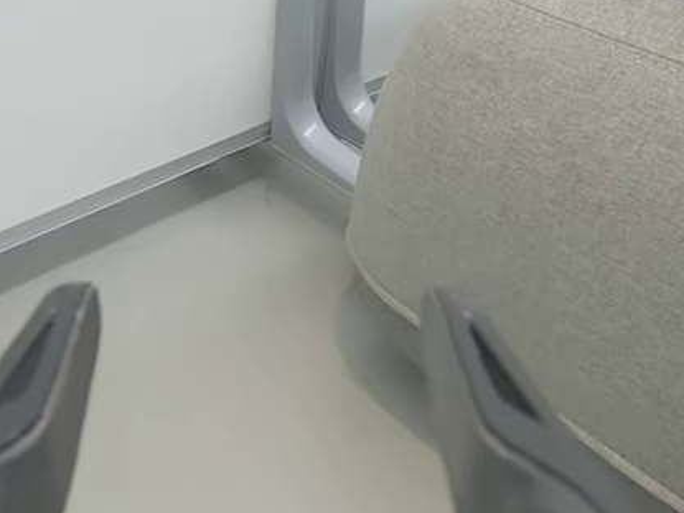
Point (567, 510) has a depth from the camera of 81 millimeters.
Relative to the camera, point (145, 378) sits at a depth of 626 millimeters.
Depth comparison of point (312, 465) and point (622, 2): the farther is point (312, 465).
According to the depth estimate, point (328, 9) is 783 millimeters from the camera.
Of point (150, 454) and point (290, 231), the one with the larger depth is point (290, 231).
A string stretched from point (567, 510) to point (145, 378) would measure 577 millimeters.
